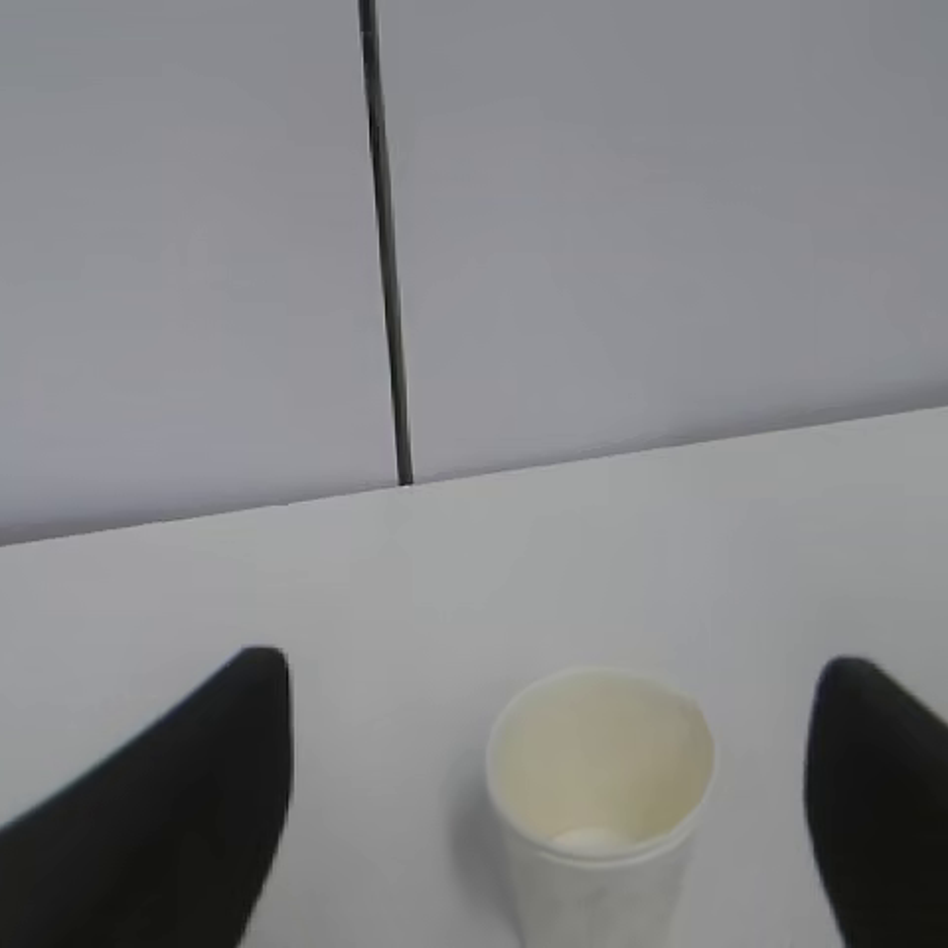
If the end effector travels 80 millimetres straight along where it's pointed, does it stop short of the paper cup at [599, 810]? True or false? true
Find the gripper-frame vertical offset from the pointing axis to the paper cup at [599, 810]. down by 191 millimetres
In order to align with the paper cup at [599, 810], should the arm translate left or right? right
